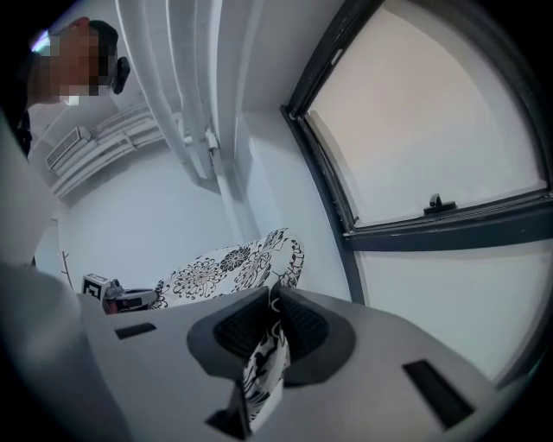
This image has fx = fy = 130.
the spot at (x=358, y=147) distance from viewpoint: 46.0 cm
excess range of the spot at (x=167, y=205) relative to the spot at (x=346, y=154): 87.9 cm
Distance (the spot at (x=254, y=230), the spot at (x=346, y=154)): 96.8 cm
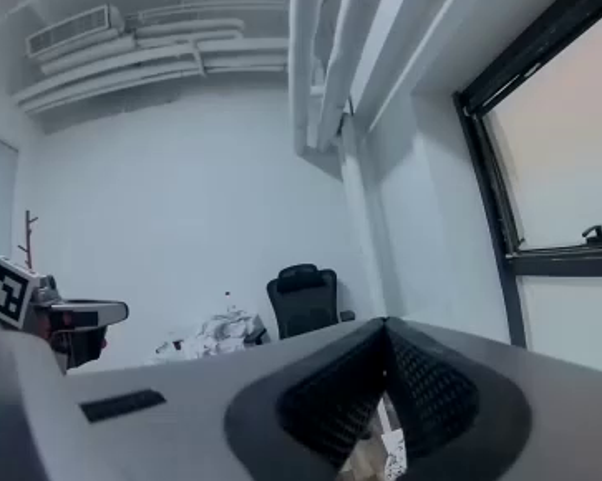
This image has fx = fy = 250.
the spot at (x=526, y=143) distance from viewpoint: 64.3 cm
excess range of the spot at (x=355, y=183) relative to the spot at (x=504, y=166): 69.7 cm
Distance (the spot at (x=451, y=306), the spot at (x=400, y=228)): 54.1 cm
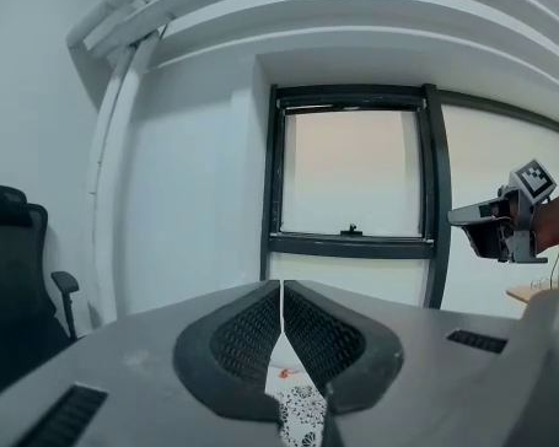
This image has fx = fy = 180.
the spot at (x=304, y=124) distance from viewpoint: 91.6 cm
Distance (the spot at (x=289, y=176), the spot at (x=396, y=57)): 80.4 cm
